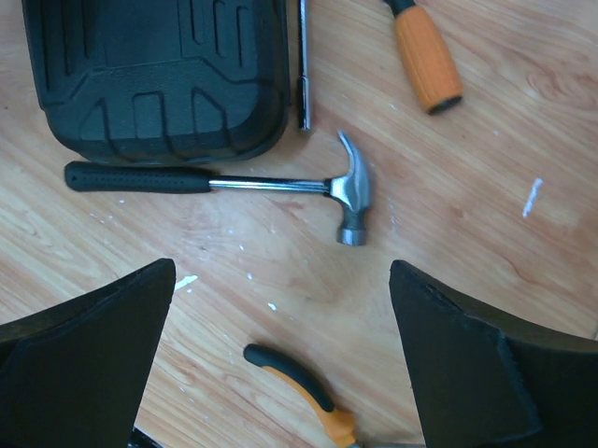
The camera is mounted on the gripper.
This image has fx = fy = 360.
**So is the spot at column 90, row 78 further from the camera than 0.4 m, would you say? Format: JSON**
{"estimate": false}

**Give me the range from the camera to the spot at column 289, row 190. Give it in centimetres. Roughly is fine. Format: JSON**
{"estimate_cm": 25}

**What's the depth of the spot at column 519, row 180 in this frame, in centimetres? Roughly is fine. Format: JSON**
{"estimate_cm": 23}

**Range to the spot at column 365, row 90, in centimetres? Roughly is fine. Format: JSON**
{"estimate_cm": 24}

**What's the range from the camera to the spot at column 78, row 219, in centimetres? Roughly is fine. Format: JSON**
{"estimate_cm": 27}

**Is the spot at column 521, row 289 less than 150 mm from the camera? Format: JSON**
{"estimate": false}

